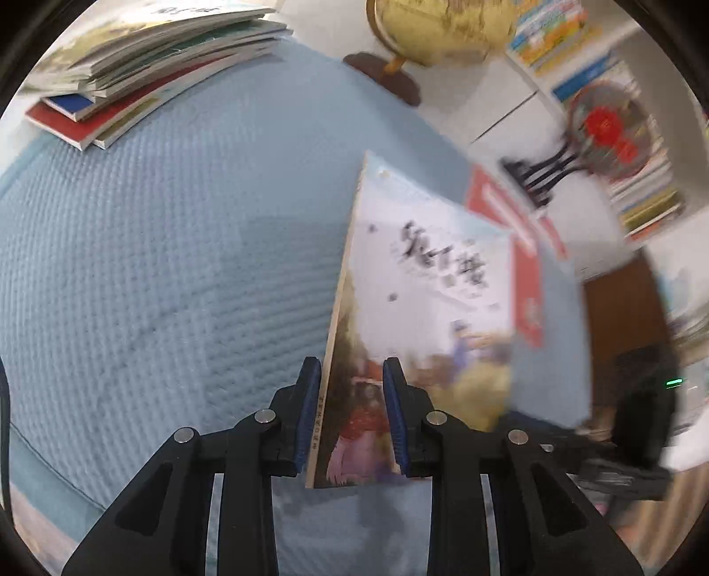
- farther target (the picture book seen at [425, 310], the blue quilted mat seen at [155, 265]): the picture book
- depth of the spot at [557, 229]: 19.4 in
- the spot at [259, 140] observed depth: 6.3 in
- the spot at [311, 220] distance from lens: 6.3 in
